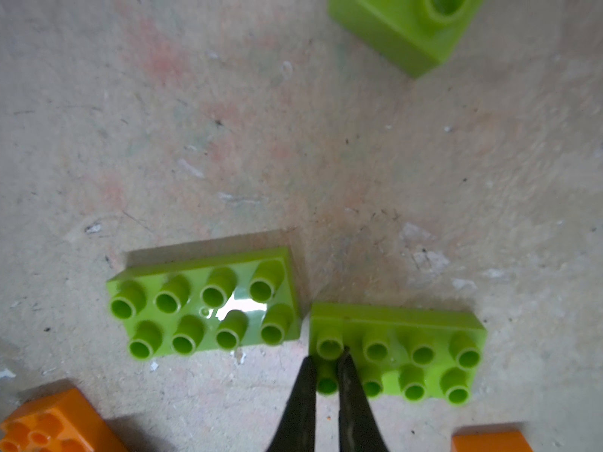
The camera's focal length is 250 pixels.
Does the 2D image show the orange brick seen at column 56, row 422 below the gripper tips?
yes
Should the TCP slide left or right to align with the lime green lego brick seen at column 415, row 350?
right
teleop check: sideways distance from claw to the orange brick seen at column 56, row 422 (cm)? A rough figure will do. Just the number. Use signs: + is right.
-12
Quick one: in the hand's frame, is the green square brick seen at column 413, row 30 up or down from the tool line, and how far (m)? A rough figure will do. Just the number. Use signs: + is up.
0.10
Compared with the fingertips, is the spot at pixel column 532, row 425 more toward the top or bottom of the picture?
bottom
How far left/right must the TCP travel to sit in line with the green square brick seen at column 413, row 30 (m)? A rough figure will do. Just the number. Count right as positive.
0.02
